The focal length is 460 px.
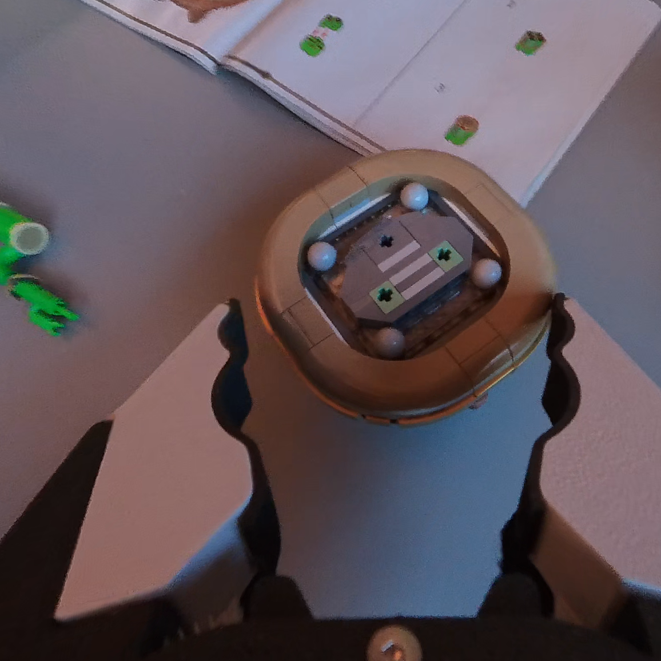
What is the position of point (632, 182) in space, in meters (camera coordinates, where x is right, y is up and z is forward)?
(0.147, 0.072, 0.202)

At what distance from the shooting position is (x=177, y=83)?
0.281 metres

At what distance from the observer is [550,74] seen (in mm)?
235

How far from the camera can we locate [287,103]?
251 millimetres

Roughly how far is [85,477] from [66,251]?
19.7cm

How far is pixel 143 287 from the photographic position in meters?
0.233

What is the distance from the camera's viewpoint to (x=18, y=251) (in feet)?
0.804

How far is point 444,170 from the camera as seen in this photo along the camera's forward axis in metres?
0.159

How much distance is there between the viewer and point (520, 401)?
0.580 ft

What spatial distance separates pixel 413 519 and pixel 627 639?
122 mm

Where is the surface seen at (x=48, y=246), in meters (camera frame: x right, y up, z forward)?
(-0.134, 0.041, 0.253)

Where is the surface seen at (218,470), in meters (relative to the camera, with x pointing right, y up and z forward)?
(-0.018, -0.023, 0.081)

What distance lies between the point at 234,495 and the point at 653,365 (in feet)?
0.577

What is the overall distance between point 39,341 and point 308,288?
0.145 meters

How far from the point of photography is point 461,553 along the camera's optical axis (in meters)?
0.162

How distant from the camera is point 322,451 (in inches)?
7.36
